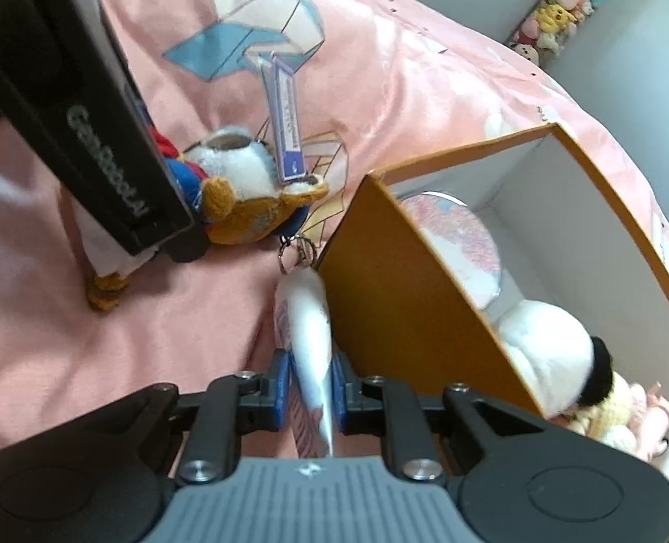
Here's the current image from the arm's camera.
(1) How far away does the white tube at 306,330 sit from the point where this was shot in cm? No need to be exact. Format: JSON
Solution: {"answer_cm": 13}
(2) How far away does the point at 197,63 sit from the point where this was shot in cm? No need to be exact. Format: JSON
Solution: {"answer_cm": 18}
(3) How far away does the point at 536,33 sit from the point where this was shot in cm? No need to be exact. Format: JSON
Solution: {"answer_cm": 154}
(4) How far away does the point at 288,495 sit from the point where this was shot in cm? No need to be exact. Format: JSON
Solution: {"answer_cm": 5}
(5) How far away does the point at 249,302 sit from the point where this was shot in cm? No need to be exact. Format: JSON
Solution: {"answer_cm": 20}
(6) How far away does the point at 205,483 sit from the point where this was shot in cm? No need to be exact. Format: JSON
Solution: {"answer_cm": 5}
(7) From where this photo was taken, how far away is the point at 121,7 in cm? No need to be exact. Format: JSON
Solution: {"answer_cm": 15}
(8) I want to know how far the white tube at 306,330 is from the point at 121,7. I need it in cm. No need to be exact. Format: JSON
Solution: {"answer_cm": 20}
